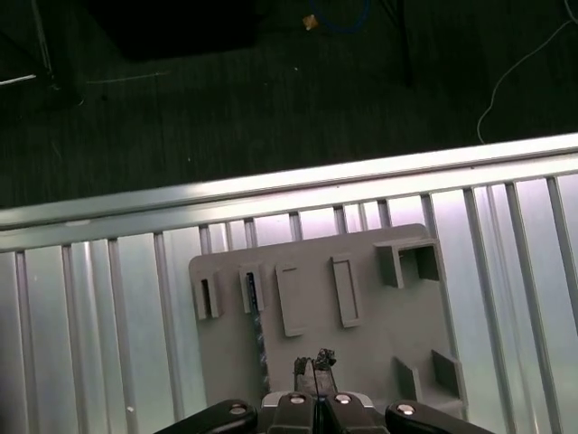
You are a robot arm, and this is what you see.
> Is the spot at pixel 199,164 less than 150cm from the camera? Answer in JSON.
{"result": true}
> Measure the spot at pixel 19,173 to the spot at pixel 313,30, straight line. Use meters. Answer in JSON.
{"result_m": 1.070}
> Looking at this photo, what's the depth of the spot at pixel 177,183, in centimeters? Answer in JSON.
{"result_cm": 113.7}
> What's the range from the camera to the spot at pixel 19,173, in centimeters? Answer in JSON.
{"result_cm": 112.7}
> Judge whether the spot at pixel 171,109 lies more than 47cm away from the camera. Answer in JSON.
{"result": true}
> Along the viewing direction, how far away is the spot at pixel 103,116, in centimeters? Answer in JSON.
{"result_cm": 115.4}
